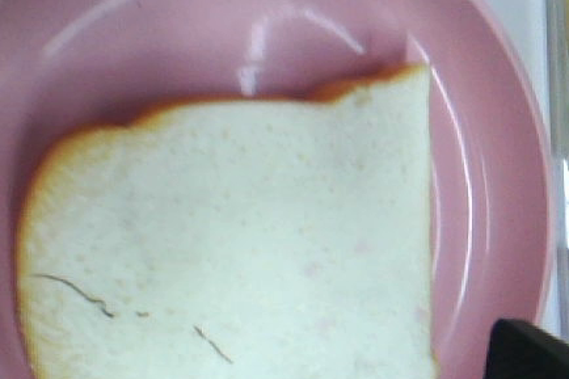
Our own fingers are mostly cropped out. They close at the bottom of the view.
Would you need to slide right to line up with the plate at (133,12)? Nope
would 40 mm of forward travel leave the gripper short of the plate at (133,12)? Yep
